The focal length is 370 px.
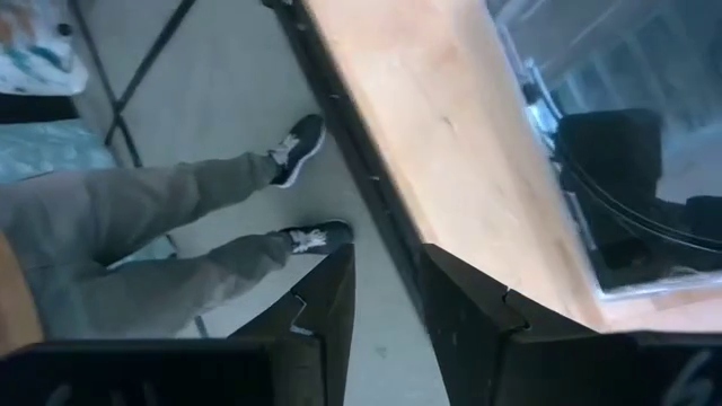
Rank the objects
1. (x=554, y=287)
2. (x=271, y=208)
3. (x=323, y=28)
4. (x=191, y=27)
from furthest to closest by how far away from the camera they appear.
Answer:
(x=191, y=27) → (x=271, y=208) → (x=323, y=28) → (x=554, y=287)

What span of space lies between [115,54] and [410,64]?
7.503 ft

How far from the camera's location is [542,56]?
0.437ft

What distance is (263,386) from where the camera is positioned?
0.033 meters

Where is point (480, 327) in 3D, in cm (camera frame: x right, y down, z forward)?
(2.2, 2.3, 6.7)

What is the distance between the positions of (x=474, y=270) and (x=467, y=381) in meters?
0.024

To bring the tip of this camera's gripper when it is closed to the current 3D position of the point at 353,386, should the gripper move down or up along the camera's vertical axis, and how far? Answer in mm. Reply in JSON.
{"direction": "down", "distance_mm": 627}

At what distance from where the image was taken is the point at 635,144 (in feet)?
0.399

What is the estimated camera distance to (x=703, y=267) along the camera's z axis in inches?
4.56

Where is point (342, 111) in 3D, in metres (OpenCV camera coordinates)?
(-0.008, -0.045, 0.183)

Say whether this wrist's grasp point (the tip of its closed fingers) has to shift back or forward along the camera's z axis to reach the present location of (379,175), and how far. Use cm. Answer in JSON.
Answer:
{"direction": "forward", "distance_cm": 6.8}

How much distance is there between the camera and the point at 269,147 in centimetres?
135.4

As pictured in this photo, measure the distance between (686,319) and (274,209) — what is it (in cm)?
126.4

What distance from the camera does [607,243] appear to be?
129 millimetres

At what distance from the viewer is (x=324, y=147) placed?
1162 mm

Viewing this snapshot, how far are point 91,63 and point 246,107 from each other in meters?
1.346

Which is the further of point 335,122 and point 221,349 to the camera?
point 335,122

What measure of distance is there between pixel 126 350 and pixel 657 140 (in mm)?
149

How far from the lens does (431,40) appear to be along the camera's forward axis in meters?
0.155

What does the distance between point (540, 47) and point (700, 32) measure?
43 mm

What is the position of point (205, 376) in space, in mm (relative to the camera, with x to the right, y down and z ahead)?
(-14, 16, 33)

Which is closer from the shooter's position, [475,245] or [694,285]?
[694,285]

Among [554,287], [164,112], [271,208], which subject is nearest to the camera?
[554,287]

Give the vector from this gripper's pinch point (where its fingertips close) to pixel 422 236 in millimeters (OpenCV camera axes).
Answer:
(19, -2, 60)

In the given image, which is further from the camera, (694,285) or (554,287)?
(554,287)

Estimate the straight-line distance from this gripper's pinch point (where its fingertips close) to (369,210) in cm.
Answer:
7.5

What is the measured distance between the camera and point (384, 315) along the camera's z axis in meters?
1.121
